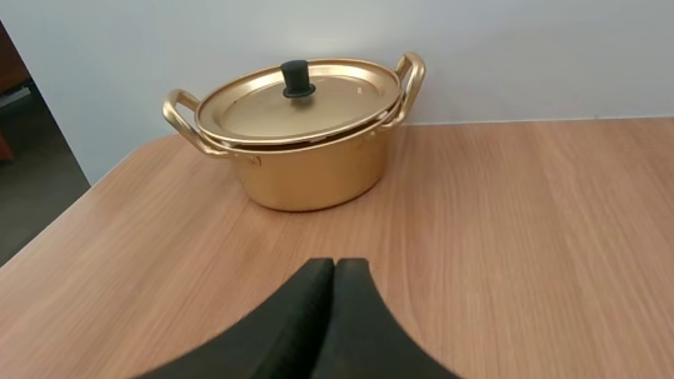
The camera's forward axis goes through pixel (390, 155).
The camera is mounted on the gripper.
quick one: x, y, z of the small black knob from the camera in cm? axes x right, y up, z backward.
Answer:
(-7.6, 6.8, -38.8)
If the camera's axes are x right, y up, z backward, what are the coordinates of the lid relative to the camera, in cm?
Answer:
(-7.4, 4.4, -39.5)
